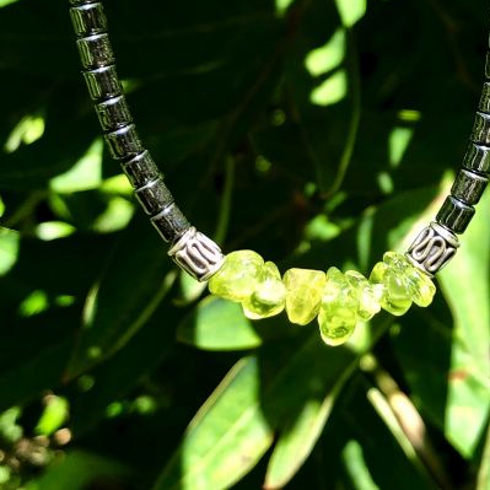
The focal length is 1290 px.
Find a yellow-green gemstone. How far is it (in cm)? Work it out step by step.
Position in the image: (338, 308)
Edge pixels: (335, 344), (339, 270)
Apparent size = sqrt((339 - 335)^2 + (344 - 270)^2) = 74 px
Real size ≈ 1.1 cm
Distance from the camera = focal length * real size / apparent size = 1290 * 1.1 / 74 = 19.2 cm
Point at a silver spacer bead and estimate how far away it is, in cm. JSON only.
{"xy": [197, 254], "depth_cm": 18.9}
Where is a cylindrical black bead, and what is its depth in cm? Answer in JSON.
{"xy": [171, 222], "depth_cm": 18.9}
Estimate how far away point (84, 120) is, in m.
0.214
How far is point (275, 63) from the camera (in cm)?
22.3
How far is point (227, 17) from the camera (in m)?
0.221
